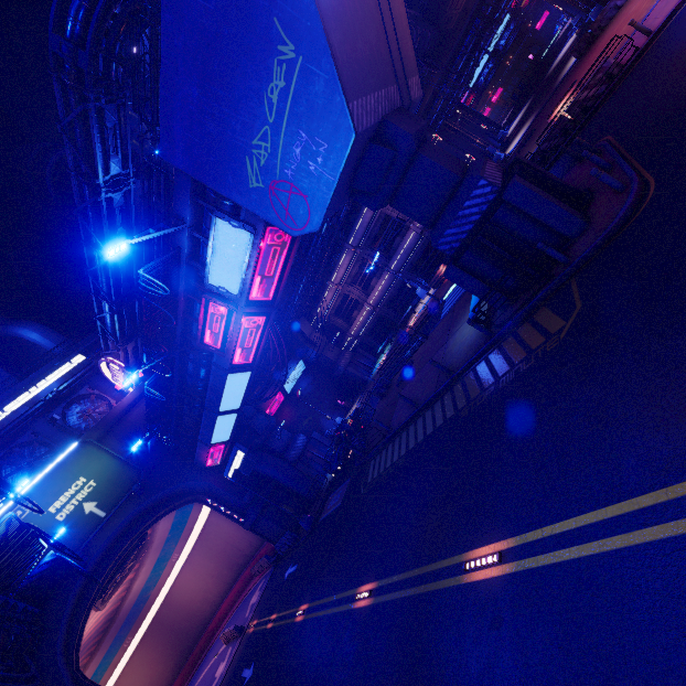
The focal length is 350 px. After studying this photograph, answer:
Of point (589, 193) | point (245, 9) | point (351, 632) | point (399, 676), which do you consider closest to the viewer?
point (399, 676)

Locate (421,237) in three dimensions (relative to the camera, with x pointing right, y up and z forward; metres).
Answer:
(7.09, 9.44, 31.72)

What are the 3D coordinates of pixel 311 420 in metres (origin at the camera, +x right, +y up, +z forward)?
(-3.36, -8.38, 37.97)

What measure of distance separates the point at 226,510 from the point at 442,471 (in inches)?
1074

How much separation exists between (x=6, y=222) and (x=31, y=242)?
12.9 ft

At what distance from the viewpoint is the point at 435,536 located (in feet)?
32.0

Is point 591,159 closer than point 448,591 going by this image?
No

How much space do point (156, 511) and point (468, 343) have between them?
2854cm

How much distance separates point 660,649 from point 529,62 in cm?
8419

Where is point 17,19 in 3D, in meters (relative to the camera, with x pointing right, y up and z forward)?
(-46.46, 46.16, 50.96)

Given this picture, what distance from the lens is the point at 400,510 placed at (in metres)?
12.8

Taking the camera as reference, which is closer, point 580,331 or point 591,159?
point 580,331

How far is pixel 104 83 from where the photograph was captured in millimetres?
17604

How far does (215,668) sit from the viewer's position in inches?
1197

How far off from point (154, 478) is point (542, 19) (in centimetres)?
8915

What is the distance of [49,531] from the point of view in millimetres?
23455

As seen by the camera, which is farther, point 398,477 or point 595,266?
point 398,477

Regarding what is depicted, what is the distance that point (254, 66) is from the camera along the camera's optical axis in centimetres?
956

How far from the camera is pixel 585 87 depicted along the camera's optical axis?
1748 centimetres

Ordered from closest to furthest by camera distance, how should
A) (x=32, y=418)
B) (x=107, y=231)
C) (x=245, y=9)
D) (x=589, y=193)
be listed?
(x=245, y=9), (x=589, y=193), (x=107, y=231), (x=32, y=418)

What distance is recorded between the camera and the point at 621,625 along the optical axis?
4.53 metres

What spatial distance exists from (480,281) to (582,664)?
36.4 feet

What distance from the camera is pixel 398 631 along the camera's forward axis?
29.2 ft
